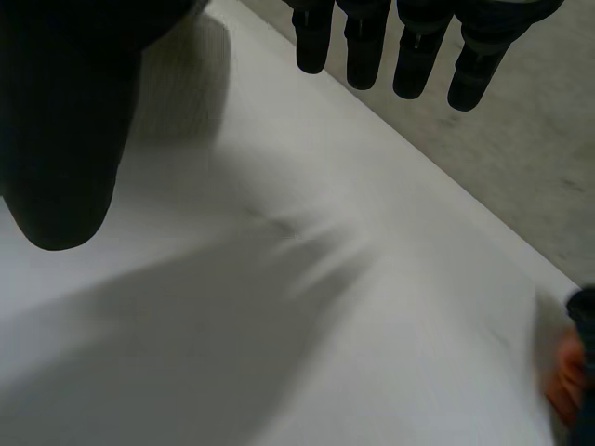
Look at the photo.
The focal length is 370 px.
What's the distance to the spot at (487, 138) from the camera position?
608 mm

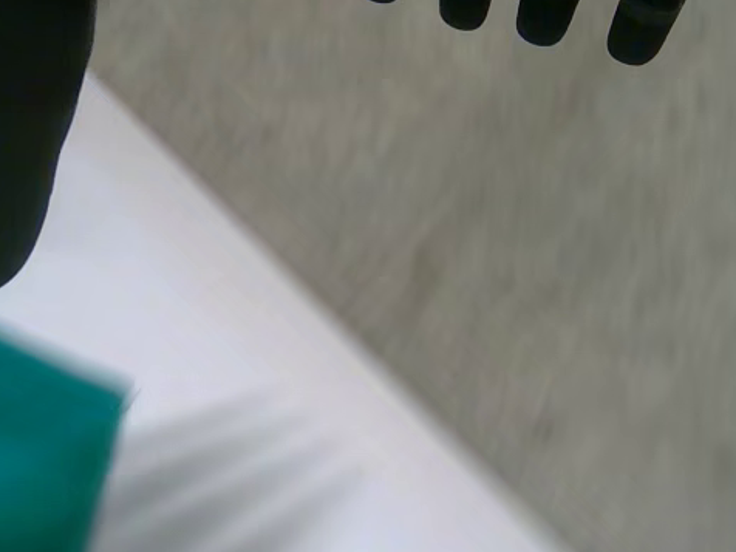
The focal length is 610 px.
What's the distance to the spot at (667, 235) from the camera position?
529 mm

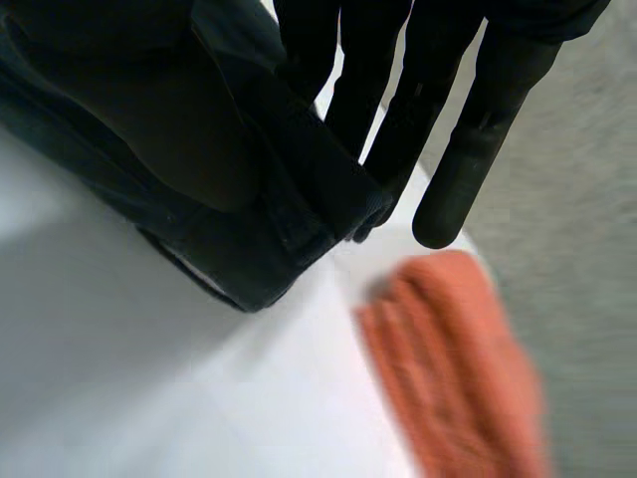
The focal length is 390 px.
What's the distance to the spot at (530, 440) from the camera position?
255 mm

